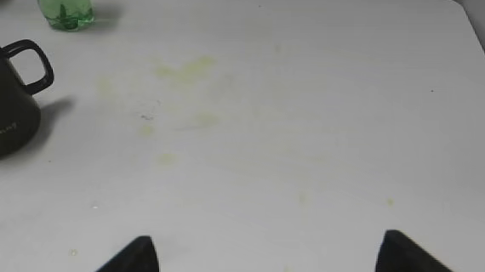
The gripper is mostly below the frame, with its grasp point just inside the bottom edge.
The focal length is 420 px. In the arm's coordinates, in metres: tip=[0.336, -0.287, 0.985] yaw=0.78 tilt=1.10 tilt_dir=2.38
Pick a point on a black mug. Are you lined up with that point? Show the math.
Black mug: pixel (19, 110)
Where the gripper would land if it went straight down: below the image
Gap right in the image ~ -0.235 m
Gap up in the image ~ 0.242 m
Image right, in the arm's axes = (cos(yaw), sin(yaw)) = (cos(0.78), sin(0.78)) = (0.711, 0.703)
Image up, in the arm's axes = (-sin(yaw), cos(yaw)) = (-0.703, 0.711)
Move = gap right * image right + gap up * image up = -0.235 * (0.711, 0.703) + 0.242 * (-0.703, 0.711) = (-0.337, 0.007) m
Target = tip + move = (0.336, -0.287) + (-0.337, 0.007) = (-0.001, -0.280) m
Length of the move = sqrt((-0.337)**2 + 0.007**2) = 0.337 m
Lined up (within 0.02 m)? 0.337 >= 0.02, so no
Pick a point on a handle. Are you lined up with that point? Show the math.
Handle: pixel (19, 46)
Where the gripper would land if it went straight down: below the image
Gap right in the image ~ -0.231 m
Gap up in the image ~ 0.286 m
Image right, in the arm's axes = (cos(yaw), sin(yaw)) = (cos(0.78), sin(0.78)) = (0.711, 0.703)
Image up, in the arm's axes = (-sin(yaw), cos(yaw)) = (-0.703, 0.711)
Move = gap right * image right + gap up * image up = -0.231 * (0.711, 0.703) + 0.286 * (-0.703, 0.711) = (-0.365, 0.041) m
Target = tip + move = (0.336, -0.287) + (-0.365, 0.041) = (-0.029, -0.246) m
Length of the move = sqrt((-0.365)**2 + 0.041**2) = 0.367 m
Lined up (within 0.02 m)? 0.367 >= 0.02, so no
